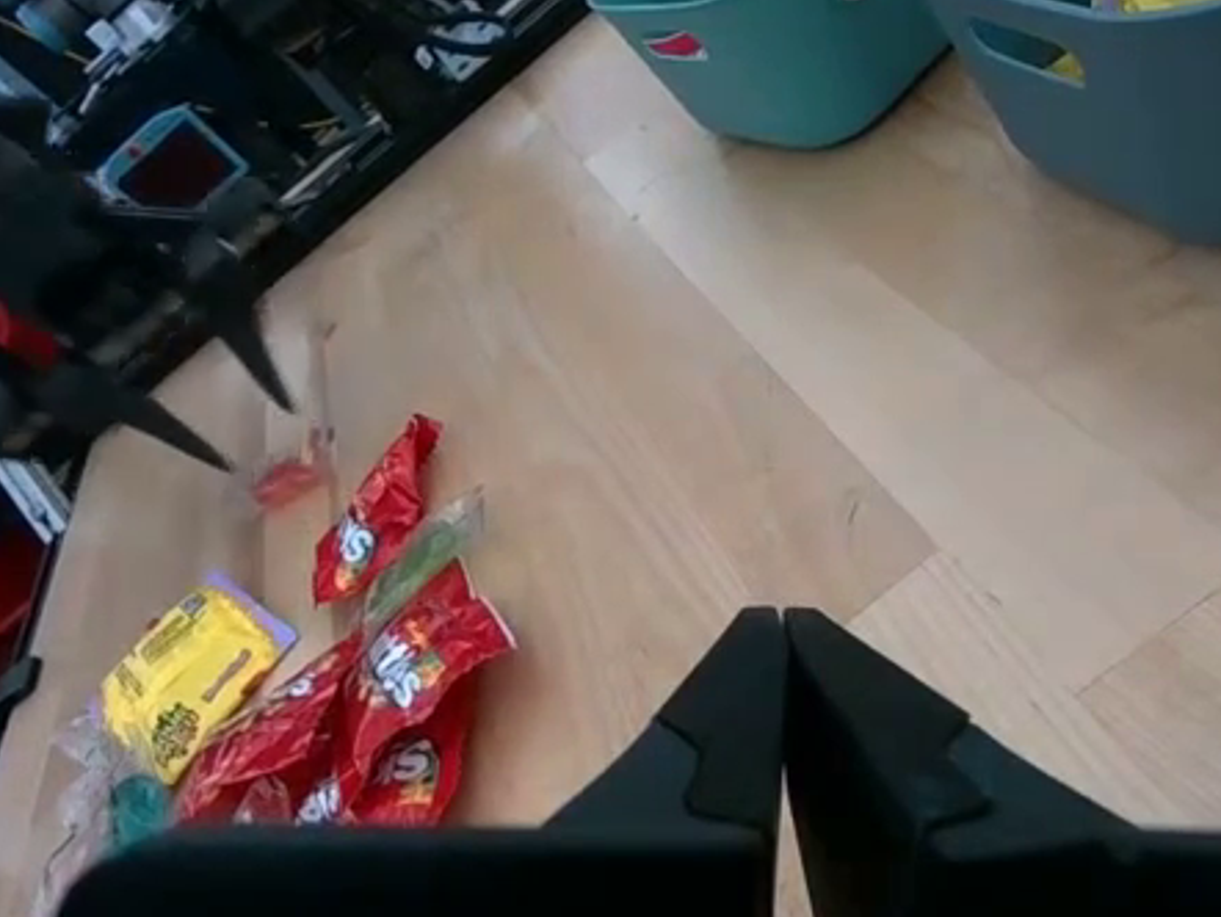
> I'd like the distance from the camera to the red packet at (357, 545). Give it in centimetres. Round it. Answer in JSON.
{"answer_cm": 36}
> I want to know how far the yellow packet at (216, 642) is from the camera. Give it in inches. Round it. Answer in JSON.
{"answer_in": 15}
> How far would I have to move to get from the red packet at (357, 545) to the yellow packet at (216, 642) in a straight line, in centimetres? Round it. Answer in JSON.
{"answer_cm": 7}
